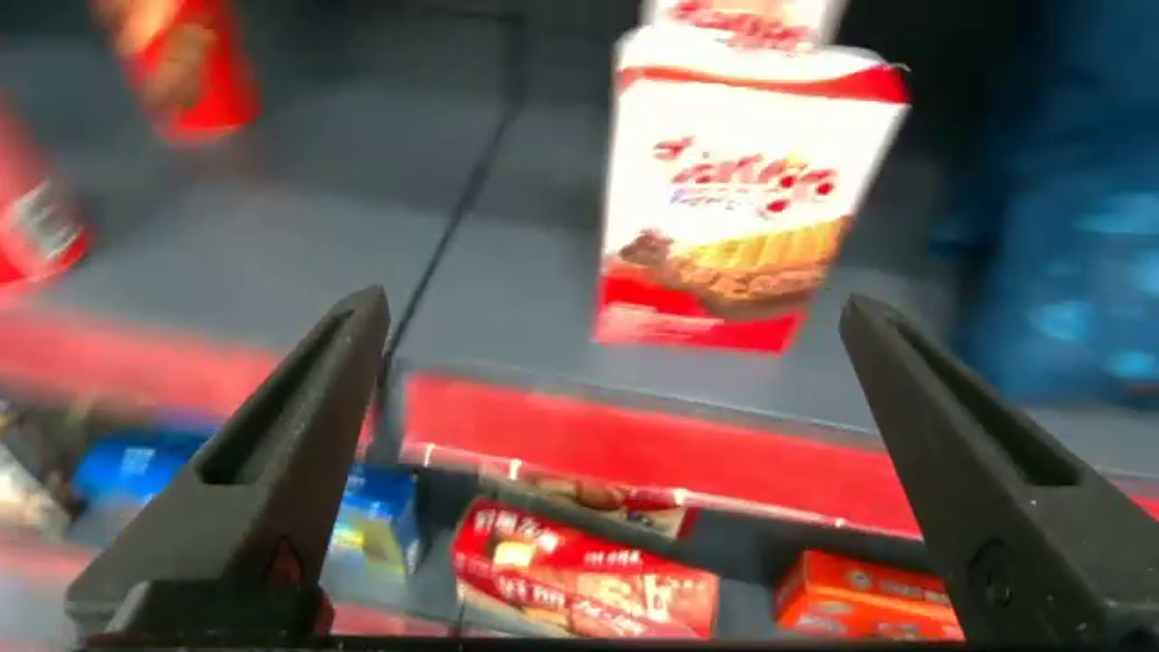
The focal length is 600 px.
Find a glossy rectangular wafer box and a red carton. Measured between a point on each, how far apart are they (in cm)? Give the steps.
Glossy rectangular wafer box: at (754, 129), depth: about 22.8 cm
Red carton: at (545, 573), depth: about 53.0 cm
Gap across the image: about 31.2 cm
Depth gap = 53.0 - 22.8 = 30.2 cm
Distance = sqrt(gap across the image^2 + depth gap^2) = sqrt(31.2^2 + 30.2^2) = 43.4 cm
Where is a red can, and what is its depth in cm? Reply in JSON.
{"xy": [174, 35], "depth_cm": 39.5}
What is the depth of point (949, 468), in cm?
8.8
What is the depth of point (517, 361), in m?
0.30
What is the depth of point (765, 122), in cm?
22.6
